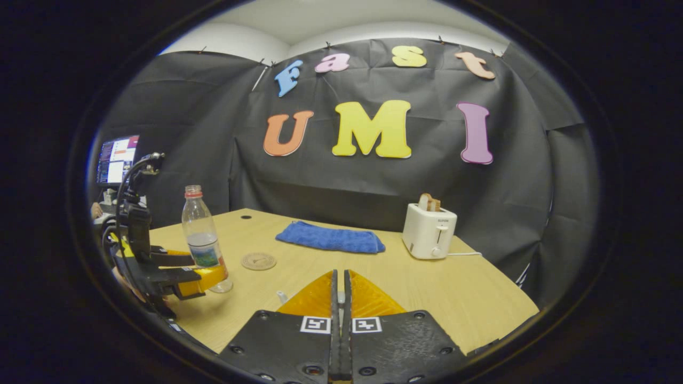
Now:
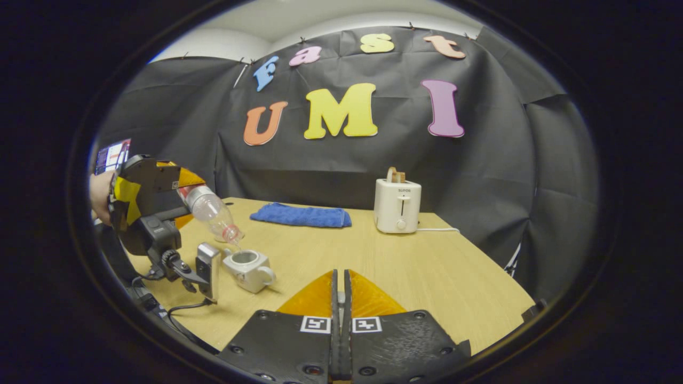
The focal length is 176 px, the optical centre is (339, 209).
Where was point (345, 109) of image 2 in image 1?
[378, 126]
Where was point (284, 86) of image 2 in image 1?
[309, 94]
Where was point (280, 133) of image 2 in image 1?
[305, 145]
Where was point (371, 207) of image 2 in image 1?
[400, 229]
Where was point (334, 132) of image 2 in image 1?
[365, 151]
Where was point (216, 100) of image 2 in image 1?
[234, 103]
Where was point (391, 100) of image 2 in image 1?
[426, 121]
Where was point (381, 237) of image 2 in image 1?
[415, 263]
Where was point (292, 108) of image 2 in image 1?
[318, 119]
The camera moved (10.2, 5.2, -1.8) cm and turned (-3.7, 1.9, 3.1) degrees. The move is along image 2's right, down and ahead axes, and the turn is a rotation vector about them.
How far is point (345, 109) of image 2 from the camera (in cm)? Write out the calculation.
Match in image 1: (378, 126)
Lens distortion: too large to triangulate
Depth ≈ 71.7 cm
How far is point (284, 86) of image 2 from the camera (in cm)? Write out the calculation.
Match in image 1: (309, 94)
Lens distortion: too large to triangulate
Depth ≈ 85.7 cm
